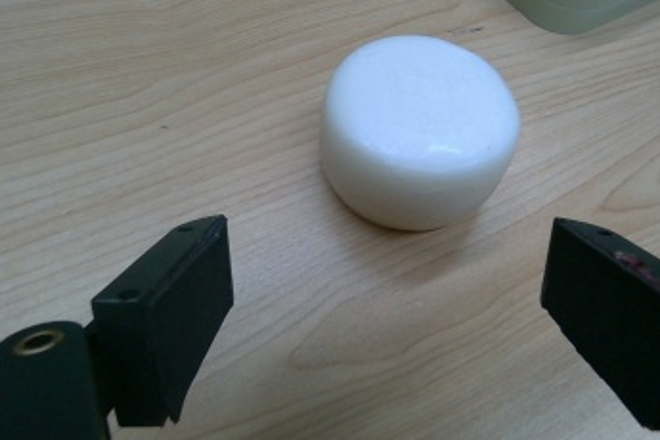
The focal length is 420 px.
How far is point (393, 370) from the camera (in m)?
0.12
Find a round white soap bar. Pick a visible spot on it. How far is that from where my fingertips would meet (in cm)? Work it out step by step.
Where the fingertips would meet: pixel (383, 244), depth ≈ 11.4 cm
Round white soap bar: pixel (423, 115), depth ≈ 12.7 cm
Ahead = object depth - fingertip depth = 12.7 - 11.4 = 1.3 cm
Right of the fingertips ≈ 1.3 cm
Down from the fingertips ≈ -3.8 cm
Distance = √(ahead² + right² + down²) = √(1.3² + 1.3² + (-3.8)²) = 4.2 cm
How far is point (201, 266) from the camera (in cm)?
7.8
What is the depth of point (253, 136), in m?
0.17
